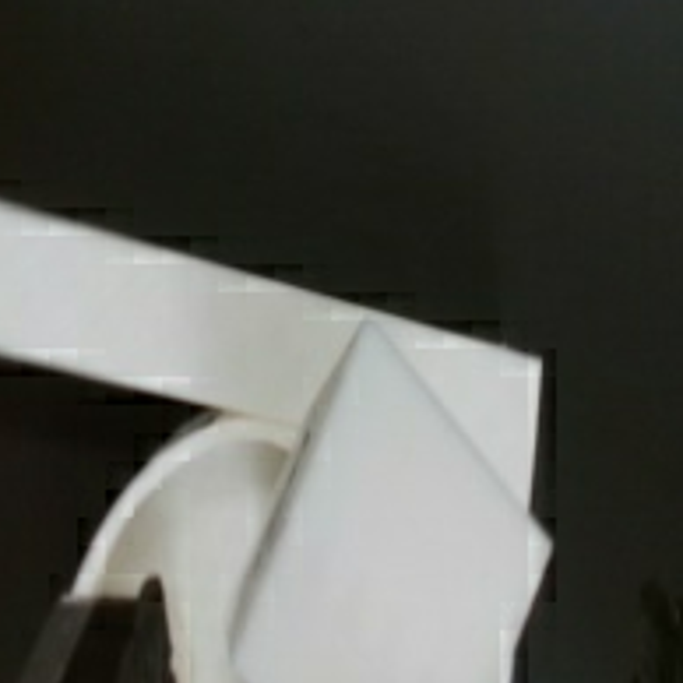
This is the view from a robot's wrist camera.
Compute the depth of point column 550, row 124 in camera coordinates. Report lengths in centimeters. 17.9
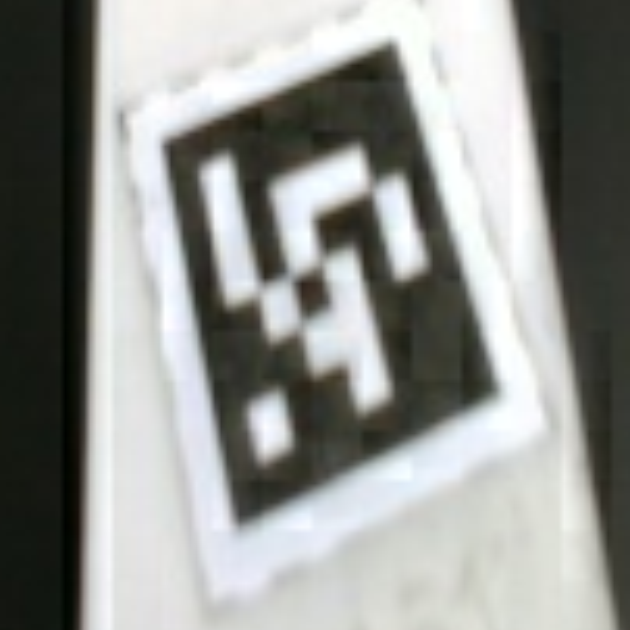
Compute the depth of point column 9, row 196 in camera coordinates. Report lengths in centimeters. 14.9
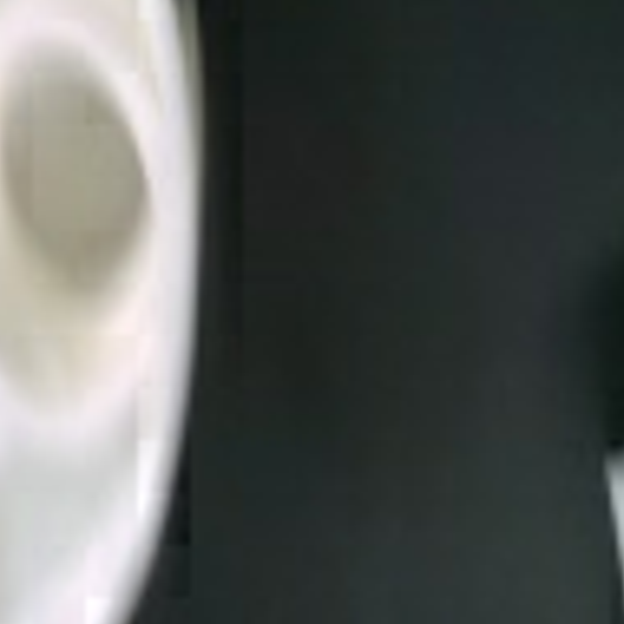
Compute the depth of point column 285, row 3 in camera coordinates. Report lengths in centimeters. 15.7
